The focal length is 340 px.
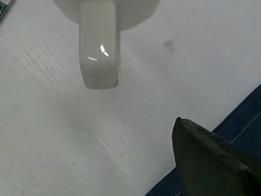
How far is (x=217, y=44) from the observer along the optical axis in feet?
1.344

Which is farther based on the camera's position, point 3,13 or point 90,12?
point 3,13

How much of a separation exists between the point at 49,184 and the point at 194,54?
21.8 centimetres

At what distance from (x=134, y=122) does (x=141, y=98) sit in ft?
0.093

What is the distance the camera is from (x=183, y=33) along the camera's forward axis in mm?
407

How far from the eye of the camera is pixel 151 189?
0.370 meters

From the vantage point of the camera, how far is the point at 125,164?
0.372 m

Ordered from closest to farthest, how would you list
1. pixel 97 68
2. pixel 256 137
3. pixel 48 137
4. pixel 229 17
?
pixel 97 68
pixel 48 137
pixel 256 137
pixel 229 17

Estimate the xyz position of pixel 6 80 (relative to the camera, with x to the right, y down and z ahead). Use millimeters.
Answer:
(-140, -19, 371)

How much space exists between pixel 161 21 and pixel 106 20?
282mm

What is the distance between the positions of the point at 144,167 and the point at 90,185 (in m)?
0.060

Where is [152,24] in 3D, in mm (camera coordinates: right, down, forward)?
(26, -86, 404)

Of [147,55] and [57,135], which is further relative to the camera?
[147,55]

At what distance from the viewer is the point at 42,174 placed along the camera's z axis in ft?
1.177

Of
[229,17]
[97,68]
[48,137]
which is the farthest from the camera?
[229,17]

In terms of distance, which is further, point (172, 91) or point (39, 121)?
point (172, 91)

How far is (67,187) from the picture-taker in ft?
1.180

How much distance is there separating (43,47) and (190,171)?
0.958ft

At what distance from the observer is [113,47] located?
131 millimetres

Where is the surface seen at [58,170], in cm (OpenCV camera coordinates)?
(-7.7, 7.7, 36.1)

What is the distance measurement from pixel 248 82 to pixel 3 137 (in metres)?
0.279

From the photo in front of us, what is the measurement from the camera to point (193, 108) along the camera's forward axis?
1.288ft

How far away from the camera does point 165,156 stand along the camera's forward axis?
0.379m
